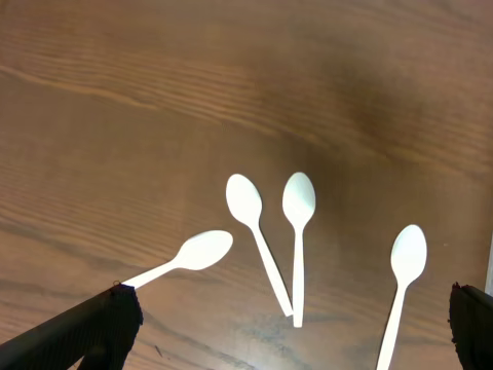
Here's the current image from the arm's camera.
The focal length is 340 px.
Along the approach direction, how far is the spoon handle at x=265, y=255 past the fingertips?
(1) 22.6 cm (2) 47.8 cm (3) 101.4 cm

1

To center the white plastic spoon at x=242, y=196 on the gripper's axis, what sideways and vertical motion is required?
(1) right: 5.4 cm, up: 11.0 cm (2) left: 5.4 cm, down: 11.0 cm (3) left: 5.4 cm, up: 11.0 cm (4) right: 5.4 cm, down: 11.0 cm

2

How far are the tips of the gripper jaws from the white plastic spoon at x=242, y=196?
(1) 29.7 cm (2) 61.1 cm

1

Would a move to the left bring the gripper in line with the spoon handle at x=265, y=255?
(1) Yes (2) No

1

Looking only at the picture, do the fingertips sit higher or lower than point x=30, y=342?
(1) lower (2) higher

2

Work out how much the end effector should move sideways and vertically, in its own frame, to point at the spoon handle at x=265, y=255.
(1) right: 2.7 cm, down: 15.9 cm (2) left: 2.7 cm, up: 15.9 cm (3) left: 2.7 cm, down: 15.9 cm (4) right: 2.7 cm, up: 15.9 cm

3

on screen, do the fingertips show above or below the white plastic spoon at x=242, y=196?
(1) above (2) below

2

